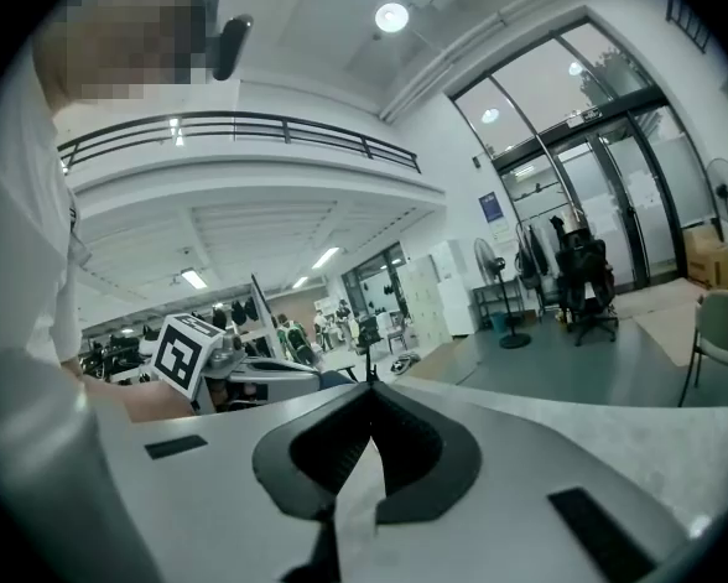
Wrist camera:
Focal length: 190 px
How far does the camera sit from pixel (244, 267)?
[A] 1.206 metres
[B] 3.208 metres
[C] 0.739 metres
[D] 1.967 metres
[B] 3.208 metres
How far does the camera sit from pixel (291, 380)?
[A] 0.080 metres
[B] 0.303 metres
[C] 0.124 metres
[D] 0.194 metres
[D] 0.194 metres
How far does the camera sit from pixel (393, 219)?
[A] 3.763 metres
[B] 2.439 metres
[A] 3.763 metres
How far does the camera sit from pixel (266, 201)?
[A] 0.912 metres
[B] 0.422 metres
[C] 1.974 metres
[C] 1.974 metres
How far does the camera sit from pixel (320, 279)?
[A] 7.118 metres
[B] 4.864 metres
[B] 4.864 metres
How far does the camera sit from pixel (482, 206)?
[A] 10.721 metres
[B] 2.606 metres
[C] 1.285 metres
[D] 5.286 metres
[B] 2.606 metres
